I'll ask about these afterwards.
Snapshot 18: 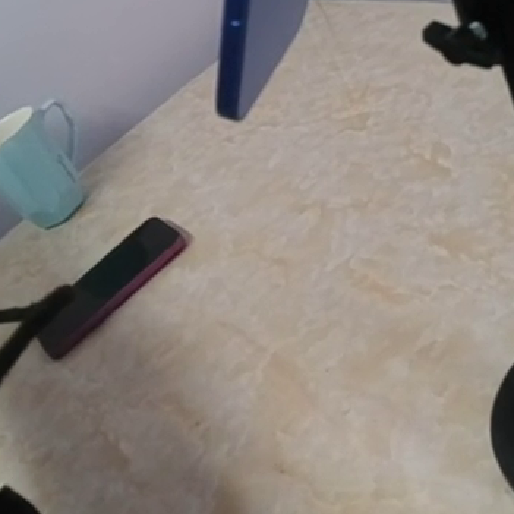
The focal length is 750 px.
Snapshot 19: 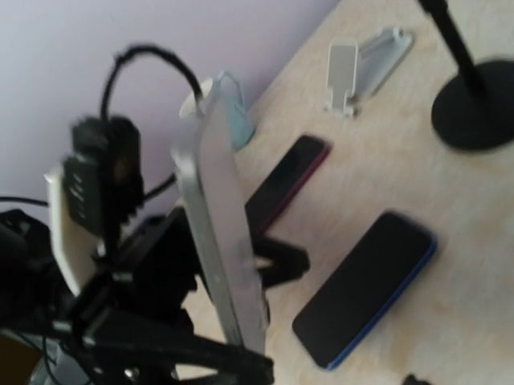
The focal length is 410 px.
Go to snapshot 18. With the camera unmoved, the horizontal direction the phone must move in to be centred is right.
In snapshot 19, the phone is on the right.
